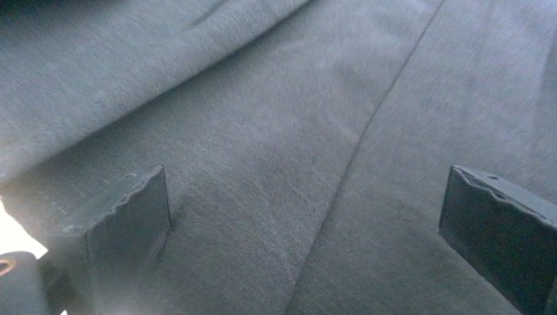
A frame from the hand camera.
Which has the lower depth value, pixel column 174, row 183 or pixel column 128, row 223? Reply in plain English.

Pixel column 128, row 223 is nearer.

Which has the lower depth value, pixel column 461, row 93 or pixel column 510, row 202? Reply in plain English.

Pixel column 510, row 202 is nearer.

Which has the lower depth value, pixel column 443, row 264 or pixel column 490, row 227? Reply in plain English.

Pixel column 490, row 227 is nearer.

